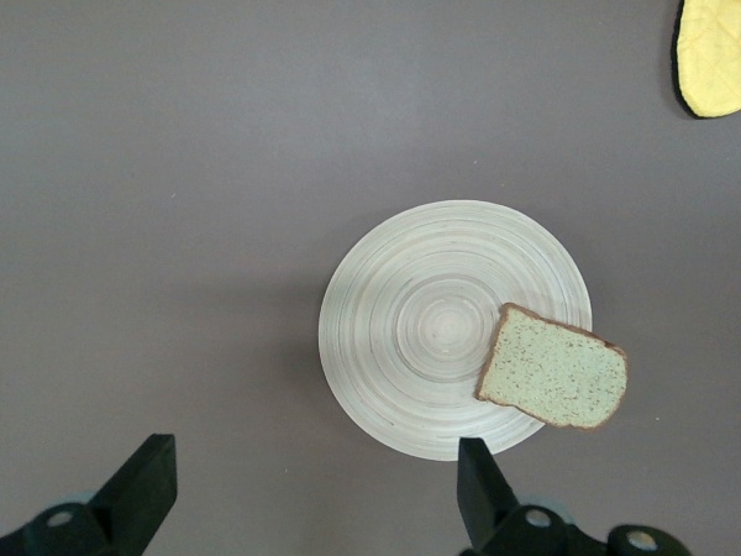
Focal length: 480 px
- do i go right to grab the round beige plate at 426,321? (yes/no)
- yes
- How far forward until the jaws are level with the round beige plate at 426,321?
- 381 millimeters
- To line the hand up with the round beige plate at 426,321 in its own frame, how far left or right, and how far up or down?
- right by 97 millimeters and down by 36 millimeters
